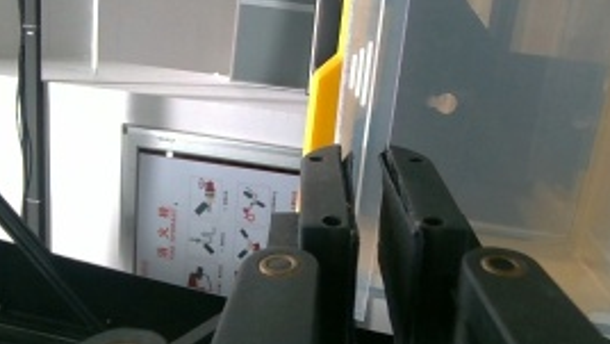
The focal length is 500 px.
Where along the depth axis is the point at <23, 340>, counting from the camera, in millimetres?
1319mm
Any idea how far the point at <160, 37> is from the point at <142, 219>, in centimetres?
104.1cm
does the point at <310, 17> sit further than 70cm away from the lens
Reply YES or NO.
YES
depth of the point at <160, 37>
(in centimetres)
219.3cm
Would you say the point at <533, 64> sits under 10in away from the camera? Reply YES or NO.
YES
